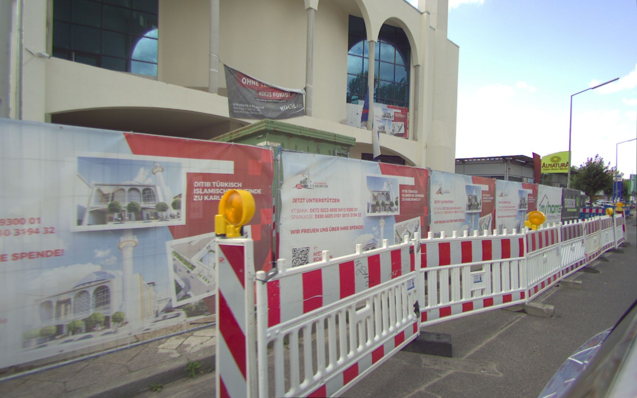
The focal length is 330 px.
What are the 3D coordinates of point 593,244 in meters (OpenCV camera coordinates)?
(6.63, 1.13, 7.81)

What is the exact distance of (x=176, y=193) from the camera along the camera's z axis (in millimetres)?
3118

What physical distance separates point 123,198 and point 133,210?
130 mm

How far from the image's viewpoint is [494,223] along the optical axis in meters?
8.39

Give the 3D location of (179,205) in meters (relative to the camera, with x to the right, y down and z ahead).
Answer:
(-1.29, 0.09, 3.16)

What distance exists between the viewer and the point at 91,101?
8632mm

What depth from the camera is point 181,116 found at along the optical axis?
12.6 metres

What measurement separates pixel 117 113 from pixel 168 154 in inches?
448

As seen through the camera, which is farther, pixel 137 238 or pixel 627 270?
pixel 627 270

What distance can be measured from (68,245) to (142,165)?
827 mm

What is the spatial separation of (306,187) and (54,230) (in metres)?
2.51

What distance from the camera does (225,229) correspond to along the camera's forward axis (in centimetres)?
344

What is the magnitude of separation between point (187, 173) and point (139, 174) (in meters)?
0.42

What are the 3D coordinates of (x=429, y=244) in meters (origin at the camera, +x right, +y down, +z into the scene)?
(2.17, 0.89, 6.19)

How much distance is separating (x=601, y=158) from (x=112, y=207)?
2027 inches

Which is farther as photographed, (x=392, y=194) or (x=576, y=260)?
(x=576, y=260)

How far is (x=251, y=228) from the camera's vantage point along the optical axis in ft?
11.9

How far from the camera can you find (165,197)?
3.06m

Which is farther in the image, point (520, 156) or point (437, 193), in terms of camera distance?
point (520, 156)

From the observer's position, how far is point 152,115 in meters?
12.5

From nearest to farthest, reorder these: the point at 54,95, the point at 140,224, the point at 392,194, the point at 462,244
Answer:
the point at 140,224
the point at 392,194
the point at 462,244
the point at 54,95

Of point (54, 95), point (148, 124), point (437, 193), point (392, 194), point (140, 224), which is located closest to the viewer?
point (140, 224)

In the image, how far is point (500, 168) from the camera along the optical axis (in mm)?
29743
